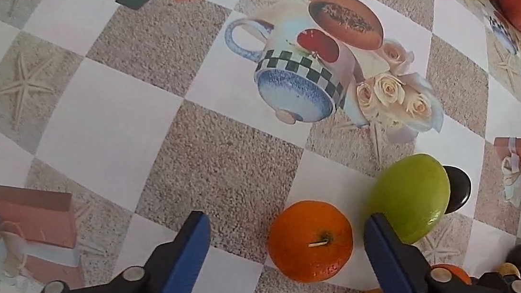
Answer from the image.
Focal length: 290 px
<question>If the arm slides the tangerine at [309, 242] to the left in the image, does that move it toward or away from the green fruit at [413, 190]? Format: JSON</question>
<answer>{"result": "away from"}</answer>
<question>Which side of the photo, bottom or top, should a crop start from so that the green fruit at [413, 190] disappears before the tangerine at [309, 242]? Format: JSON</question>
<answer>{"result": "top"}</answer>
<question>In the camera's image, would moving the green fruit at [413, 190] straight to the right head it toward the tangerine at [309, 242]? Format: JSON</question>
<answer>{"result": "no"}</answer>
